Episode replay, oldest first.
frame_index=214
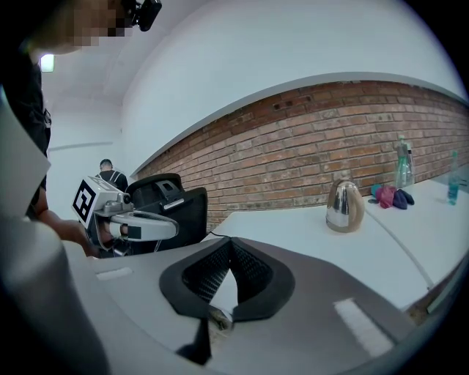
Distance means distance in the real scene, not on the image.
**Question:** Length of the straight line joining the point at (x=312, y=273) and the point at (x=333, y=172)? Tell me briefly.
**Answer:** Best guess: 71.8 centimeters.

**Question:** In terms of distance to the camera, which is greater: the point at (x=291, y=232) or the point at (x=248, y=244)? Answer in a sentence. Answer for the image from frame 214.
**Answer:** The point at (x=291, y=232) is farther.

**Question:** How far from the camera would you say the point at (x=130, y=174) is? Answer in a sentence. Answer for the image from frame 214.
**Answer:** Its depth is about 150.3 centimeters.

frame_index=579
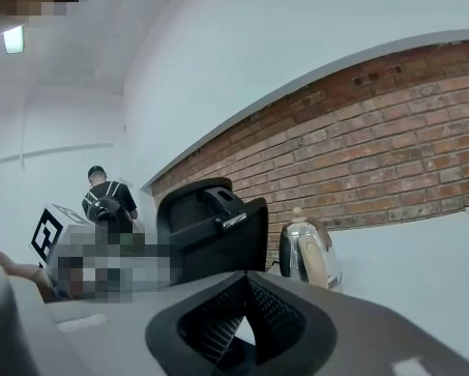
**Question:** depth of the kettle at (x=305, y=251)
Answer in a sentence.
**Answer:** The camera is 26.4 centimeters from the kettle at (x=305, y=251).

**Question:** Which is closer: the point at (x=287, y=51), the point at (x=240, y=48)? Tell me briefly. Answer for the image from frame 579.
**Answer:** Going with the point at (x=287, y=51).

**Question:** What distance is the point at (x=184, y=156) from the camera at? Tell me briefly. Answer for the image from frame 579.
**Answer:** Estimated at 126.1 centimeters.

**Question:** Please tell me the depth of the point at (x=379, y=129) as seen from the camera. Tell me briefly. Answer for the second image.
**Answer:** Somewhere near 47.7 centimeters.

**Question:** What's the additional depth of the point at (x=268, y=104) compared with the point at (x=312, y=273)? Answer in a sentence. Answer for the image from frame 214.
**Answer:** The point at (x=268, y=104) is 55.4 centimeters farther back.

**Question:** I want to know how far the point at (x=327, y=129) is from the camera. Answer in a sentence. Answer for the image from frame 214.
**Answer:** I'd say 47.9 centimeters.

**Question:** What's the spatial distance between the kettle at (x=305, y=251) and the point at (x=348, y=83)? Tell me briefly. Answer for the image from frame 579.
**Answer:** ~73.1 centimeters

